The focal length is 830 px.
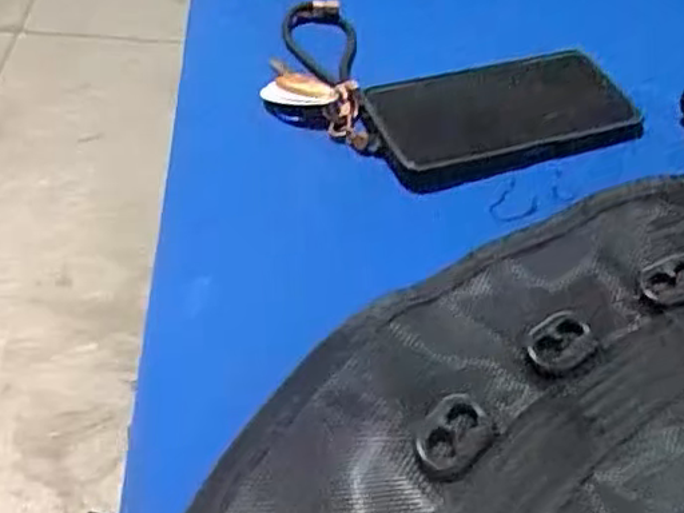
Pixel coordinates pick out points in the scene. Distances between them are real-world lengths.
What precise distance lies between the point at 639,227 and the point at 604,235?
2.4 centimetres

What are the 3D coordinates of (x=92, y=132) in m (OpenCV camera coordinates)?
(-0.501, -0.248, 1.634)

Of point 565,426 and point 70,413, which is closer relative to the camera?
point 565,426

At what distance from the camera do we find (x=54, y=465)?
3.705ft

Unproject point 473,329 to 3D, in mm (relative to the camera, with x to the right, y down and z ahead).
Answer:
(63, 35, 408)

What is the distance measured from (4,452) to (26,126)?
0.74m

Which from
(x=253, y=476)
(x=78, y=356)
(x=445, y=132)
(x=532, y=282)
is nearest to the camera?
(x=253, y=476)

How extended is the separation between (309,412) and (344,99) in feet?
0.73

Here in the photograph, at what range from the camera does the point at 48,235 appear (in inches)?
55.08

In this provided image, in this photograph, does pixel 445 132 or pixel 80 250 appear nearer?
pixel 445 132

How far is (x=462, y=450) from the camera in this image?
358 mm

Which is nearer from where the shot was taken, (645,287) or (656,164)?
(645,287)

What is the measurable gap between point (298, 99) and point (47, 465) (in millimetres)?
824

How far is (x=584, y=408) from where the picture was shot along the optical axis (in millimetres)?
390

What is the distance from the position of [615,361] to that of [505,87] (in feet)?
0.65

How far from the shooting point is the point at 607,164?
0.51 m

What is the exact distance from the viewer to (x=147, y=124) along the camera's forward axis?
5.432 ft

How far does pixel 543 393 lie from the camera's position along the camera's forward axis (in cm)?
39.1

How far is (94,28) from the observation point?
1.87m

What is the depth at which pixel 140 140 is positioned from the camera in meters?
1.60

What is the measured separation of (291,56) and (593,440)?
31.3 cm

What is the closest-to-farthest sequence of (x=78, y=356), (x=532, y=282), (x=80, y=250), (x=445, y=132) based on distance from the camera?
(x=532, y=282)
(x=445, y=132)
(x=78, y=356)
(x=80, y=250)

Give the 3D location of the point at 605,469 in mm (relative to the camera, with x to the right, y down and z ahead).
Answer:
(114, 92, 372)
